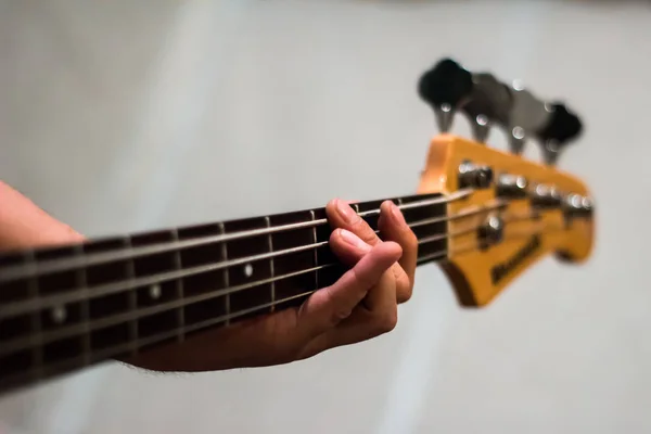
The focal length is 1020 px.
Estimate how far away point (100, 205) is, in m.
0.864
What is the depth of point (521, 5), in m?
0.880
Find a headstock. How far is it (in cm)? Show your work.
Location: (506, 189)
Edges: (486, 74), (517, 276)
Size in pixels = sqrt((517 - 486)^2 + (276 - 74)^2) = 204 px
Physical size ≈ 13.3 cm
Depth = focal length * physical size / size in pixels = 1020 * 13.3 / 204 = 66.5 cm
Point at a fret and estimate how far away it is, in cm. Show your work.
Location: (154, 289)
Edges: (144, 349), (157, 231)
Size in pixels = sqrt((157 - 144)^2 + (349 - 231)^2) = 119 px
Physical size ≈ 4.9 cm
Depth = focal length * physical size / size in pixels = 1020 * 4.9 / 119 = 42.0 cm
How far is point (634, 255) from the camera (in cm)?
86.1
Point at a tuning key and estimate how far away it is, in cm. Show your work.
Location: (445, 90)
Edges: (441, 130), (448, 59)
Size in pixels = sqrt((448 - 441)^2 + (130 - 59)^2) = 71 px
Physical size ≈ 4.4 cm
Depth = focal length * physical size / size in pixels = 1020 * 4.4 / 71 = 63.2 cm
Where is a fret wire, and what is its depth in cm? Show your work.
Location: (35, 320)
Edges: (30, 250), (39, 378)
Size in pixels = sqrt((39 - 30)^2 + (378 - 250)^2) = 128 px
Physical size ≈ 4.8 cm
Depth = focal length * physical size / size in pixels = 1020 * 4.8 / 128 = 38.2 cm
